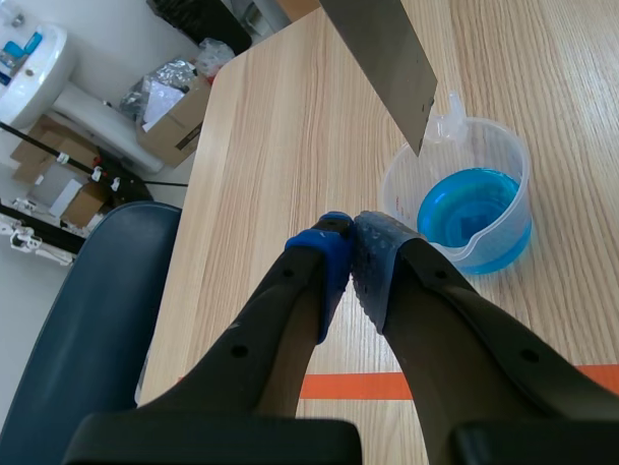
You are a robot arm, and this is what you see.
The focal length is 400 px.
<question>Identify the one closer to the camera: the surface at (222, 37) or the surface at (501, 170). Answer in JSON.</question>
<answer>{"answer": "surface at (501, 170)"}</answer>
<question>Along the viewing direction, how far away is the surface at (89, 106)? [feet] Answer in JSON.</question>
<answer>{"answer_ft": 6.8}</answer>
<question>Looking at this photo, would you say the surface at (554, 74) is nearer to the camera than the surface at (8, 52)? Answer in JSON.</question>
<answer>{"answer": true}</answer>
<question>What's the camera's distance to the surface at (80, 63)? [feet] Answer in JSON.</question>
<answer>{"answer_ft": 6.9}</answer>
